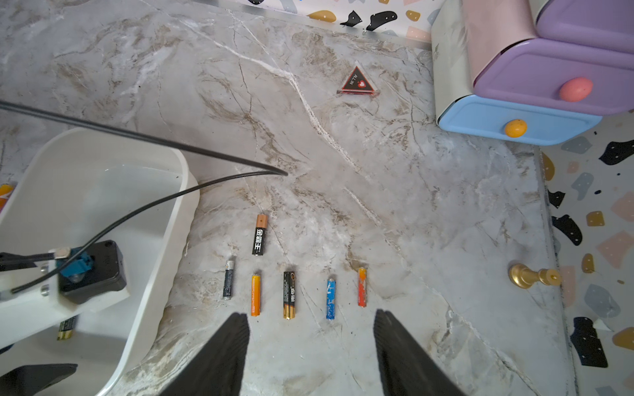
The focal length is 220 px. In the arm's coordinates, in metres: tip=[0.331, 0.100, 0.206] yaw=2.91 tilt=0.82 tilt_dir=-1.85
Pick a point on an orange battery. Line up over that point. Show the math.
Orange battery: pixel (256, 277)
Spot straight below the gripper: (305, 297)
Gap right in the picture ≈ -0.061 m
Gap up in the picture ≈ 0.022 m
Picture right, in the arm's axes = (cos(yaw), sin(yaw)) = (cos(2.91), sin(2.91)) = (-0.973, 0.230)
Picture up, in the arm's axes = (-sin(yaw), cos(yaw)) = (-0.230, -0.973)
Move = gap right × picture right + gap up × picture up = -0.061 × (-0.973, 0.230) + 0.022 × (-0.230, -0.973) = (0.054, -0.035) m
New position = tip + move = (0.331, 0.100) + (0.054, -0.035) = (0.385, 0.065) m
Length of the move = √(0.054² + (-0.035)²) = 0.064 m
Lined up to begin with (within 0.02 m)? 0.064 ≥ 0.02, so no
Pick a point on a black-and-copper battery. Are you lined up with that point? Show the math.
Black-and-copper battery: pixel (289, 275)
Spot straight below the gripper: (305, 297)
Gap right in the picture ≈ -0.020 m
Gap up in the picture ≈ 0.024 m
Picture right, in the arm's axes = (cos(yaw), sin(yaw)) = (cos(2.91), sin(2.91)) = (-0.973, 0.230)
Picture up, in the arm's axes = (-sin(yaw), cos(yaw)) = (-0.230, -0.973)
Move = gap right × picture right + gap up × picture up = -0.020 × (-0.973, 0.230) + 0.024 × (-0.230, -0.973) = (0.014, -0.028) m
New position = tip + move = (0.331, 0.100) + (0.014, -0.028) = (0.345, 0.072) m
Length of the move = √(0.014² + (-0.028)²) = 0.031 m
Lined up (within 0.02 m)? 0.031 ≥ 0.02, so no
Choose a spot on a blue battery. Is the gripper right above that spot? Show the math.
Blue battery: pixel (331, 287)
Spot straight below the gripper: (305, 297)
Gap right in the picture ≈ 0.031 m
Gap up in the picture ≈ 0.011 m
Picture right, in the arm's axes = (cos(yaw), sin(yaw)) = (cos(2.91), sin(2.91)) = (-0.973, 0.230)
Picture up, in the arm's axes = (-sin(yaw), cos(yaw)) = (-0.230, -0.973)
Move = gap right × picture right + gap up × picture up = 0.031 × (-0.973, 0.230) + 0.011 × (-0.230, -0.973) = (-0.033, -0.004) m
New position = tip + move = (0.331, 0.100) + (-0.033, -0.004) = (0.298, 0.096) m
Length of the move = √((-0.033)² + (-0.004)²) = 0.033 m
Lined up (within 0.02 m)? 0.033 ≥ 0.02, so no
